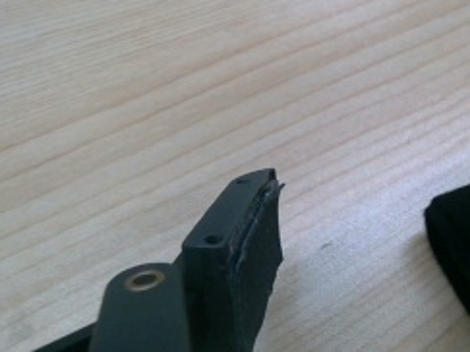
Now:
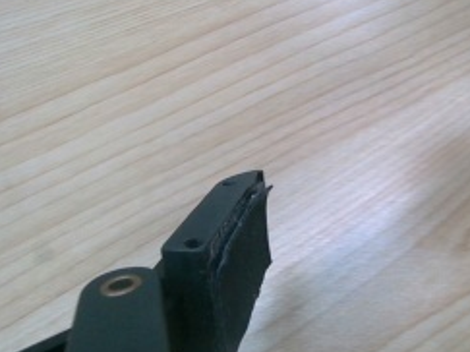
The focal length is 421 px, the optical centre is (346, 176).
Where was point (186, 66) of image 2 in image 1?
[190, 102]
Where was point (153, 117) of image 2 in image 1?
[152, 162]
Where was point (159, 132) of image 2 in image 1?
[158, 181]
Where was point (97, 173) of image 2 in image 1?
[86, 229]
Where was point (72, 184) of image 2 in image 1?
[57, 242]
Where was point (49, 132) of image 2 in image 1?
[31, 177]
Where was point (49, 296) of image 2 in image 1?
out of view
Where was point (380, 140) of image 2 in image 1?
[407, 198]
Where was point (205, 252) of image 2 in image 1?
on the gripper
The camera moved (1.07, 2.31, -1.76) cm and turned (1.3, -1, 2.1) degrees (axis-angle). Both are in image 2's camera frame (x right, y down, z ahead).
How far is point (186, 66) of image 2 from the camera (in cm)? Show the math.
Same point in image 1: (190, 102)
Lens distortion: small
With the camera's turn undone = (190, 102) rotated by (-1.3, 1, -2.1) degrees = (196, 118)
Parallax in y = 118 − 66 = 52 px
Pixels from centre = 118 − 176 = -58 px
Depth = (focal length × move down − pixels from centre × move ahead) / parallax = (421 × 2.31 − (-58) × (-1.76)) / 52 = (972.51 − 102.08) / 52 = 870.43 / 52 = 16.7 cm
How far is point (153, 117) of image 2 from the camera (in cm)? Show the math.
Same point in image 1: (152, 162)
Lens distortion: small
With the camera's turn undone = (152, 162) rotated by (-1.3, 1, -2.1) degrees = (161, 179)
Parallax in y = 179 − 117 = 62 px
Pixels from centre = 179 − 176 = 3 px
Depth = (focal length × move down − pixels from centre × move ahead) / parallax = (421 × 2.31 − 3 × (-1.76)) / 62 = (972.51 − (-5.28)) / 62 = 977.79 / 62 = 15.8 cm
